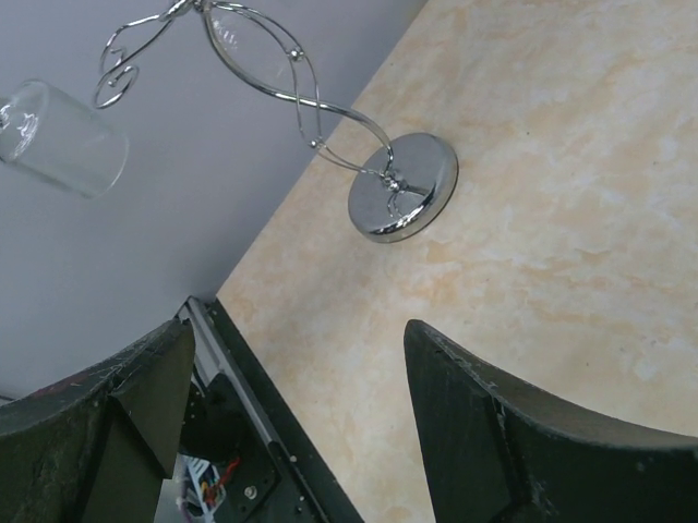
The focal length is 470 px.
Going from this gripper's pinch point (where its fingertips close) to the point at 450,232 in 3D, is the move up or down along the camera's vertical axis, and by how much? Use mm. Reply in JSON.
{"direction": "up", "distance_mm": 52}

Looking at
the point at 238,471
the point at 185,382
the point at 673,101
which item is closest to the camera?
the point at 185,382

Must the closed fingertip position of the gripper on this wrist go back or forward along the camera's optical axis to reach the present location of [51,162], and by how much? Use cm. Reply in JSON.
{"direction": "forward", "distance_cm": 17.1}

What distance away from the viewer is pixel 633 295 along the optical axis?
1.231 ft

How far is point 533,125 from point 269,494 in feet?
1.570

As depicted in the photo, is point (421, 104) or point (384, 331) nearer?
point (384, 331)

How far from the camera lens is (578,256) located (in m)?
0.414

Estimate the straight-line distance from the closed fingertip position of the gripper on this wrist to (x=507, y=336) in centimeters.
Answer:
31.7

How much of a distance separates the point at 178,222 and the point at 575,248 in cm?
57.3

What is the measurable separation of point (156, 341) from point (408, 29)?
75.2 centimetres

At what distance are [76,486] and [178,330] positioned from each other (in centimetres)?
5.9

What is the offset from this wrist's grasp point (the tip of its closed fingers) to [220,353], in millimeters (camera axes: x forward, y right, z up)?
(526, -170, -113)

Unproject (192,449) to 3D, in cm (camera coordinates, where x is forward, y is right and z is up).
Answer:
(50.4, -17.3, -20.7)

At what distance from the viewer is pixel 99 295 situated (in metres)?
0.722

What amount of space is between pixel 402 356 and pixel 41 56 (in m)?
0.572

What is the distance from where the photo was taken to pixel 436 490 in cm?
11.5

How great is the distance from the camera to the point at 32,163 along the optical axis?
0.313m

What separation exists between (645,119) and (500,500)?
0.456 meters

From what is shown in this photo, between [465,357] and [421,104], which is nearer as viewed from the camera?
[465,357]

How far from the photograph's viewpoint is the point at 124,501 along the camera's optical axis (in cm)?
8.9

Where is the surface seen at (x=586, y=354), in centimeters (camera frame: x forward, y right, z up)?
(37.6, 18.1, -7.2)

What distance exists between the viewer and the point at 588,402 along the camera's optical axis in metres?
0.360

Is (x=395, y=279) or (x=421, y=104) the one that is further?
(x=421, y=104)

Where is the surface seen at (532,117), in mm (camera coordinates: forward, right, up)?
(515, 192, 152)

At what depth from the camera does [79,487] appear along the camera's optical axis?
7.1 centimetres

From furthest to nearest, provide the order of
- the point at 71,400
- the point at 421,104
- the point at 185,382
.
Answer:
the point at 421,104, the point at 185,382, the point at 71,400

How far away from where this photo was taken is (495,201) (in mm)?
496
